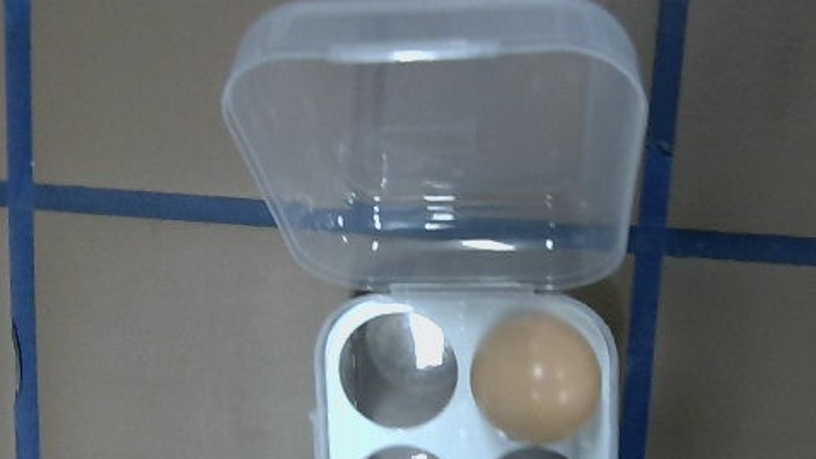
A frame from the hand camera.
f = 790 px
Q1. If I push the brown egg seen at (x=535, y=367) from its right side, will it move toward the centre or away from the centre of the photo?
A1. Toward the centre

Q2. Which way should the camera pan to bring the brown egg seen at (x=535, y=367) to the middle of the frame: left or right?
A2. Right

